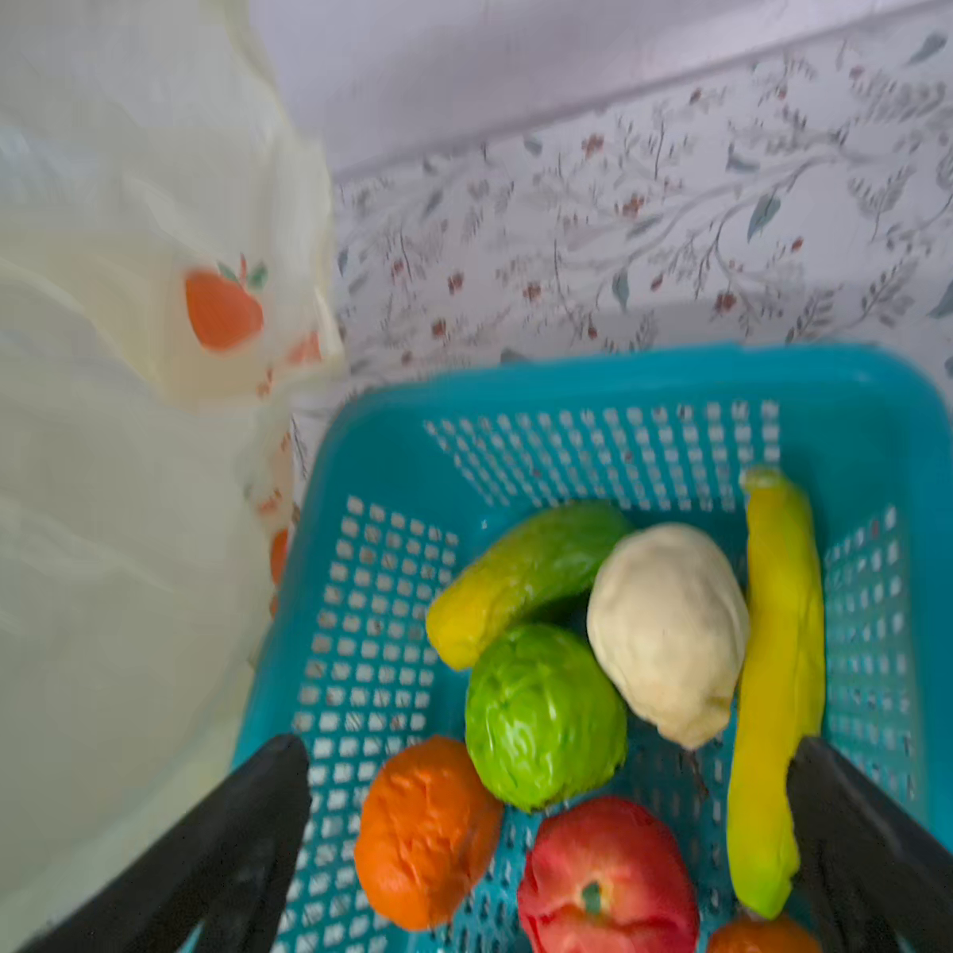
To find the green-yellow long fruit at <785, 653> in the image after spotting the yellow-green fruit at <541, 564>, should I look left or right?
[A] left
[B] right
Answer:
[B] right
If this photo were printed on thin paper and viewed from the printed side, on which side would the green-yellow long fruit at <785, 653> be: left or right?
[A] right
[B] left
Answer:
[A] right
